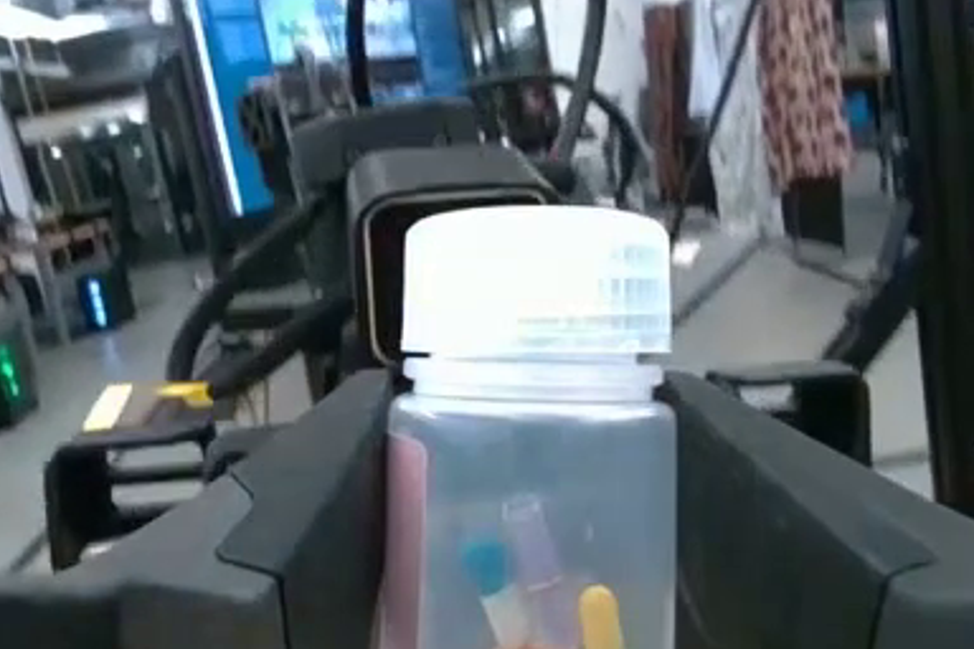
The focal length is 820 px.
Estimate the white cap's real width, not how big it looks in the image. Answer in cm.
Around 1.7 centimeters.
Could you work out the distance between the white cap at <541, 280> and the bottle at <533, 442>? Answer in cm.
Around 1.8 centimeters.
The white cap, length end to end? Answer in cm.
Around 3.1 centimeters.
Please tell me the depth of the white cap as seen from the camera. Answer in cm.
Around 9.1 centimeters.
